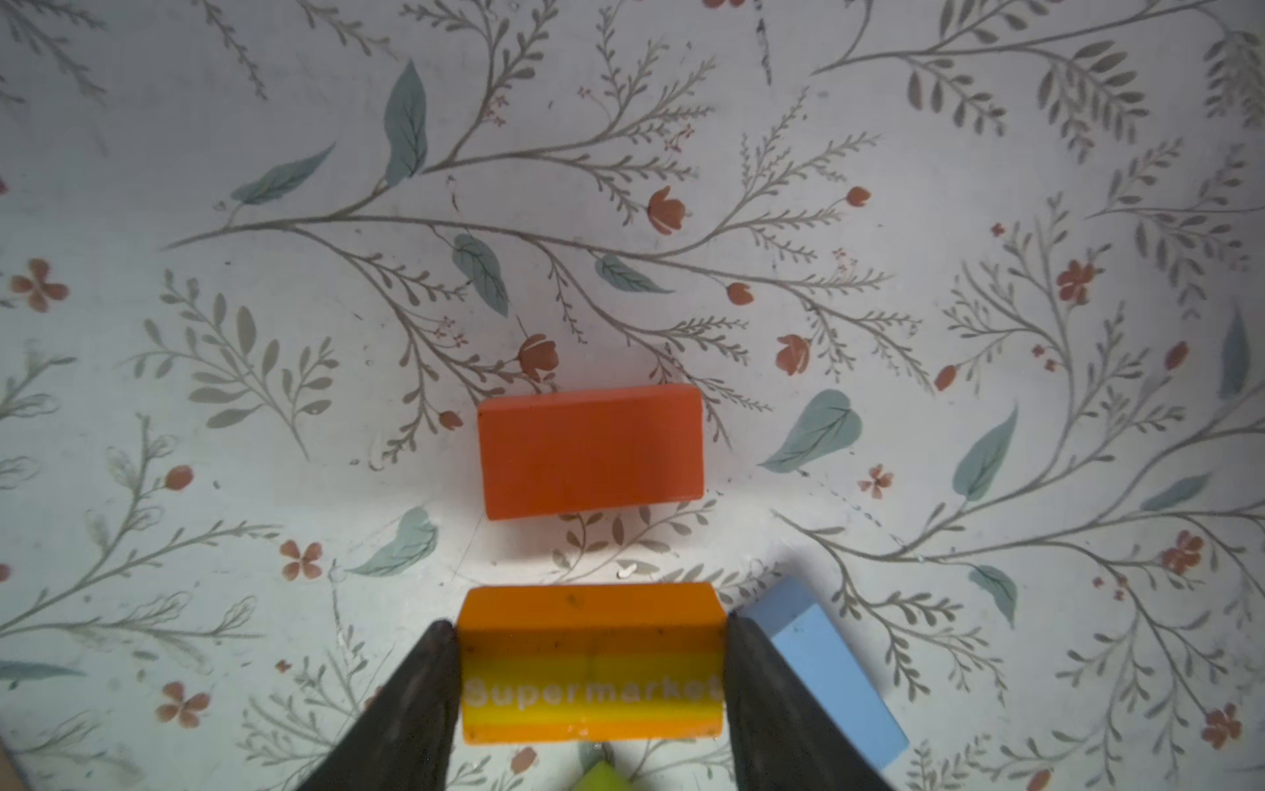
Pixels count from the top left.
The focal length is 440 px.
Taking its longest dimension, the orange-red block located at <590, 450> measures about 59 mm.
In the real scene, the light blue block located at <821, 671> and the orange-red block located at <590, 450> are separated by 97 mm, point to point.
